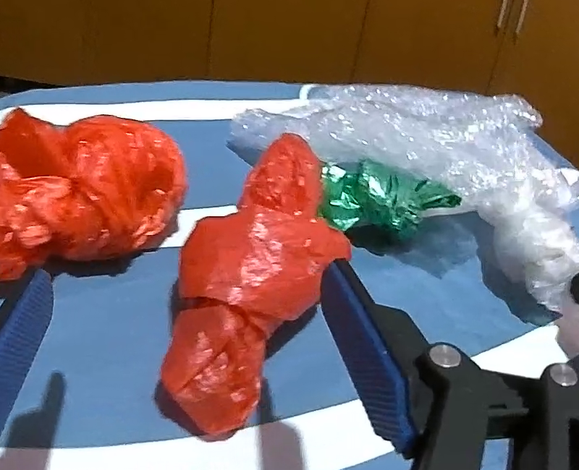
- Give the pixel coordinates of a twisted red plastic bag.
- [248, 283]
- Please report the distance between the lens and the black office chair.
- I don't see any black office chair in this image.
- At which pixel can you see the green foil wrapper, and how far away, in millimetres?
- [378, 200], 232 mm
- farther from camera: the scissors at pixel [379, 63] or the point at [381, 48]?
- I'd need a view that shows the scissors, and this one doesn't.
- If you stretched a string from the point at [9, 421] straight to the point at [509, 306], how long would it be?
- Roughly 255 mm in a straight line.
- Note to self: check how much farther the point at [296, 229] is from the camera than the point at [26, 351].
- The point at [296, 229] is 79 mm farther back.
